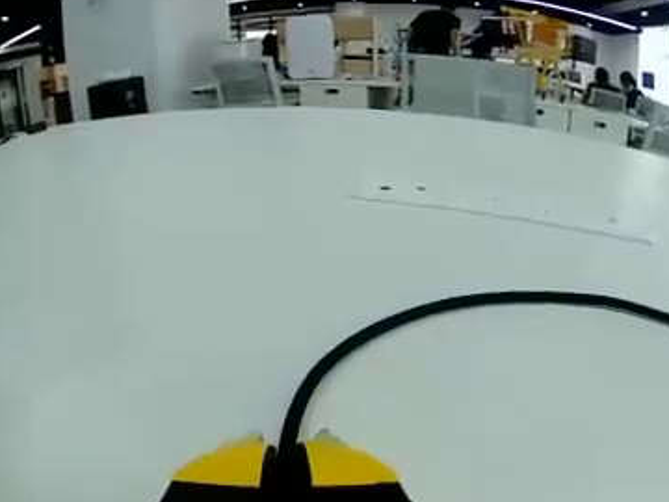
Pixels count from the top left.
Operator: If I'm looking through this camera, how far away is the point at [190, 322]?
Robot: 18.8 centimetres
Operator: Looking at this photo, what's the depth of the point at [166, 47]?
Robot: 232.9 centimetres
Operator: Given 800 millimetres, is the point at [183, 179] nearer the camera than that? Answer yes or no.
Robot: yes
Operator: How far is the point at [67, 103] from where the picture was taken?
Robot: 271.3 centimetres
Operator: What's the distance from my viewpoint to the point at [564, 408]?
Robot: 13.5 centimetres
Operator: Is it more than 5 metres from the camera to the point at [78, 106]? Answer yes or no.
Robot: no
